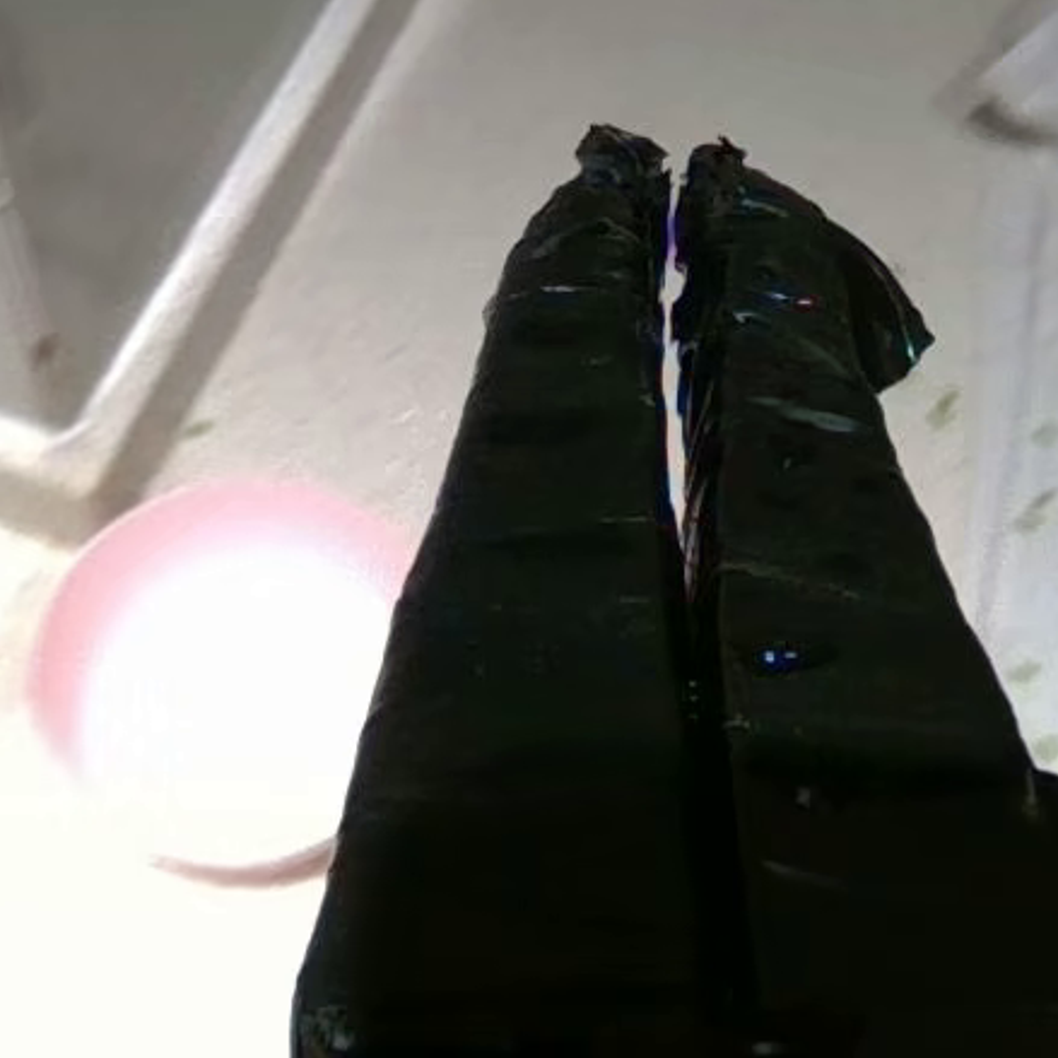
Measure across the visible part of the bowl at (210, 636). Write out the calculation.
True size ≈ 11.2 cm
Edge pixels: (150, 856), (254, 480)
Size in the image = sqrt((254 - 150)^2 + (856 - 480)^2) = 390 px
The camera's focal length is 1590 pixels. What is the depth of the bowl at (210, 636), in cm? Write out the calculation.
Distance = focal length * true size / size in the image = 1590 * 11.2 / 390 = 45.7 cm
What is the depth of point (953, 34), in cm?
69.8
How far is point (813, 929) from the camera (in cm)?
7.1
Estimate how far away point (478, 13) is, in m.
0.69
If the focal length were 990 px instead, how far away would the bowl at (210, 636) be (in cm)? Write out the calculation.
Distance = focal length * true size / size in the image = 990 * 11.2 / 390 = 28.4 cm
